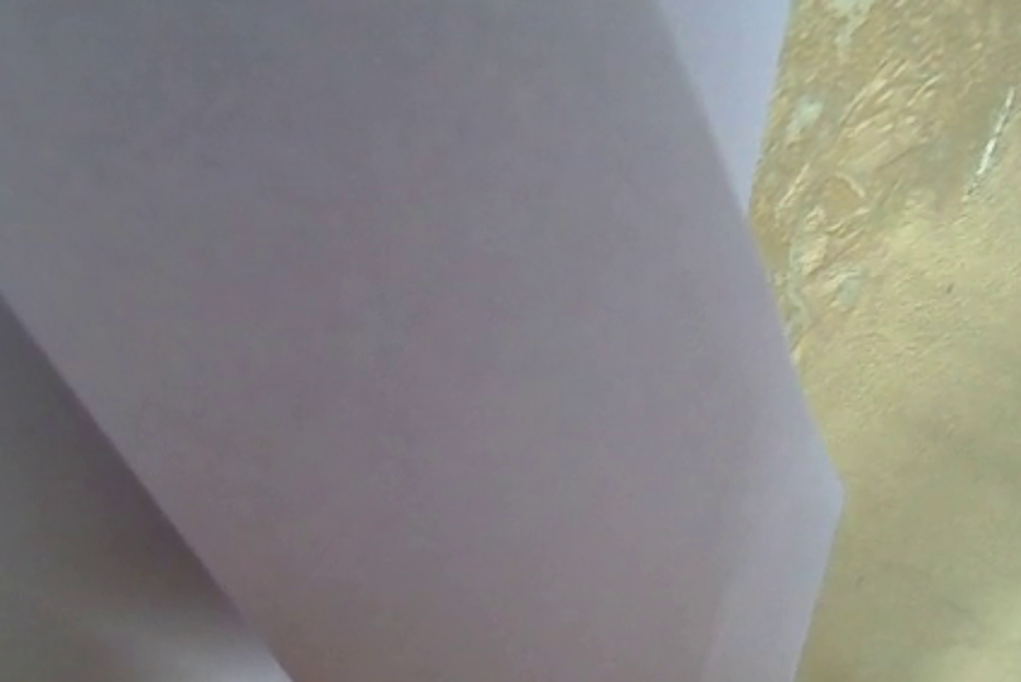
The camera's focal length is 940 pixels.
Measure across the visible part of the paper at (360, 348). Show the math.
Real span: about 4.9 cm
Endpoints: (159, 500), (696, 96)
Apparent span = sqrt((696 - 159)^2 + (500 - 96)^2) = 672 px
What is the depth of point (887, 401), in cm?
12.4
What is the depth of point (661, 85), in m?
0.069
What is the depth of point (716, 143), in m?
0.078
